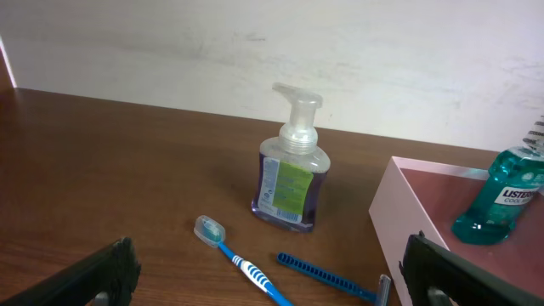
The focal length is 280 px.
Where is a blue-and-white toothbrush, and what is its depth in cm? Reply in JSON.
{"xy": [208, 229], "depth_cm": 30.1}
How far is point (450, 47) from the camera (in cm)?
54.4
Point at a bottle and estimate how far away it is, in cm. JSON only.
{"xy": [295, 162], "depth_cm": 29.1}
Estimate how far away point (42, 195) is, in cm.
33.5
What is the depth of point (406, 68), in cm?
56.7
